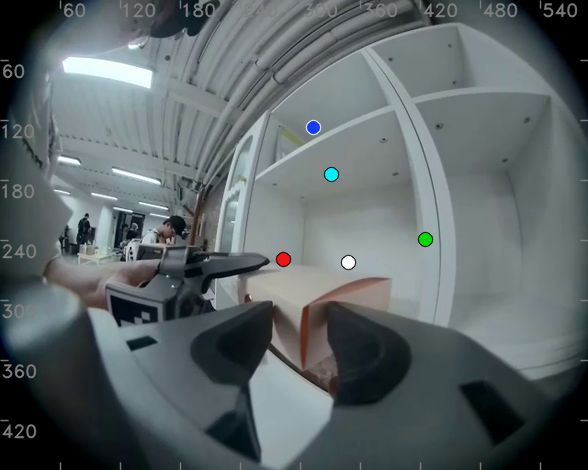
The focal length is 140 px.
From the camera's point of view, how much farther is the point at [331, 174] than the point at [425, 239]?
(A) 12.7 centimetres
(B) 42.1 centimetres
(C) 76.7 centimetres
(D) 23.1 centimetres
D
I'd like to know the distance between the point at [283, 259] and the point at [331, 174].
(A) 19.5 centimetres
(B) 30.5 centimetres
B
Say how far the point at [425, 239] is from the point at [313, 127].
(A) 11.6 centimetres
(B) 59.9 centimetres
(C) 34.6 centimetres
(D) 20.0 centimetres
B
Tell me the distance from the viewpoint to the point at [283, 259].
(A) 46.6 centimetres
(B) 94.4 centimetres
A
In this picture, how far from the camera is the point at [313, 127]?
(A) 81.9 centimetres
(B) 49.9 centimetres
B
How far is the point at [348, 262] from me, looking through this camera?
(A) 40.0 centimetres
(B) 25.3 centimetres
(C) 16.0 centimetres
A
